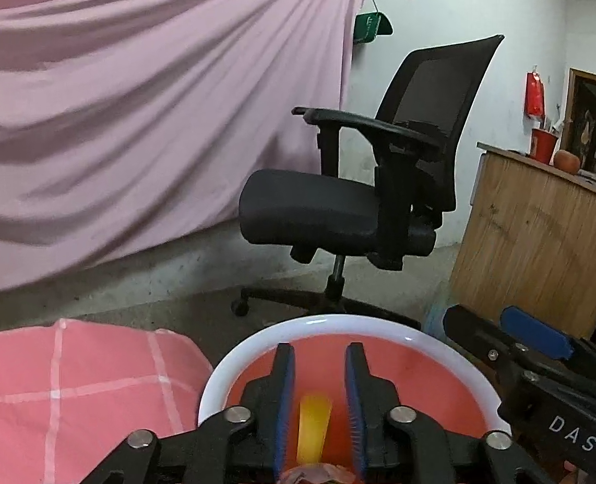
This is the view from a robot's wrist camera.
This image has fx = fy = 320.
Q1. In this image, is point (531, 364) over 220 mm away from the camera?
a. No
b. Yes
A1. a. No

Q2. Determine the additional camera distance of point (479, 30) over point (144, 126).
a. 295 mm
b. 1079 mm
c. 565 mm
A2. c. 565 mm

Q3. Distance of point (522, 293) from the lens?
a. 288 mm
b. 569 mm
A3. b. 569 mm

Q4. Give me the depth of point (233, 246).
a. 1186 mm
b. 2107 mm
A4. a. 1186 mm

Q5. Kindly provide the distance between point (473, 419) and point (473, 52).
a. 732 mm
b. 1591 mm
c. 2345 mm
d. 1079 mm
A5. a. 732 mm

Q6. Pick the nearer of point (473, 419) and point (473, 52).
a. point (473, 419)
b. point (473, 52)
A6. a. point (473, 419)

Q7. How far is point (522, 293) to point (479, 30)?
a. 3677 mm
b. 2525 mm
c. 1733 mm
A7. c. 1733 mm

